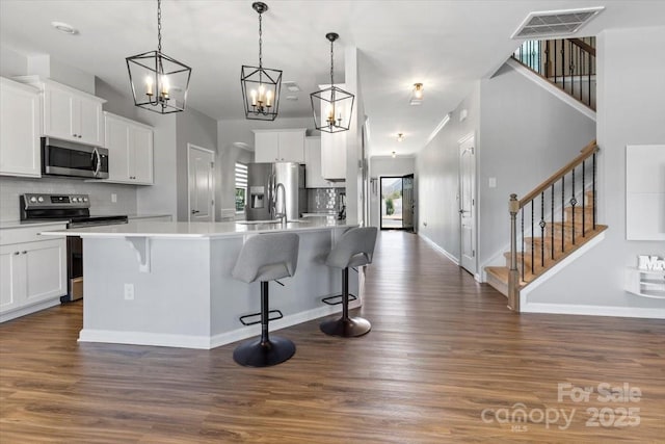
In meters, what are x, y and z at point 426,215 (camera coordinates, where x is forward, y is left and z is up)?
(10.27, -2.68, 0.18)

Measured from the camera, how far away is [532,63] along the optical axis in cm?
566

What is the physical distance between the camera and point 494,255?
4844 millimetres

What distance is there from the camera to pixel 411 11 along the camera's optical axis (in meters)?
3.03

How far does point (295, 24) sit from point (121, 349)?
308 cm

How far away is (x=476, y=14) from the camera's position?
306 cm

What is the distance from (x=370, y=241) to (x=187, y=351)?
1.70 metres

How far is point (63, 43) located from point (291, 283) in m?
3.36

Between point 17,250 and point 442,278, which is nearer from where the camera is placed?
point 17,250

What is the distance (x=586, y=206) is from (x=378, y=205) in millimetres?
9069

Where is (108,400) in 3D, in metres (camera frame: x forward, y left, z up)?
(2.04, 1.27, -1.01)

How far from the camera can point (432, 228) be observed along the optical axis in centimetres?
916

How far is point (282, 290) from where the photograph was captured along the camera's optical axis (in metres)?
3.24

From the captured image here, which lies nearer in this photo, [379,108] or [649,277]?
[649,277]

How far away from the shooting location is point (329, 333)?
9.98 feet

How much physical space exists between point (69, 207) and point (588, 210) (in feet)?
19.8

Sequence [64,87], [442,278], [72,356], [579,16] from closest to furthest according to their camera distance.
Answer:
1. [72,356]
2. [579,16]
3. [64,87]
4. [442,278]

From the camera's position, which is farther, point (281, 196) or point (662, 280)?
point (281, 196)

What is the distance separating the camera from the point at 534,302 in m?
3.63

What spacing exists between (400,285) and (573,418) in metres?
2.98

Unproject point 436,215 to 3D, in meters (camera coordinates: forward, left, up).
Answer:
(8.48, -2.46, 0.15)

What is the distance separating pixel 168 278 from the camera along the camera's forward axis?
2.81 m

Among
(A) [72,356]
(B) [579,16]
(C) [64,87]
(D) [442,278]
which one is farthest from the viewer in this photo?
(D) [442,278]
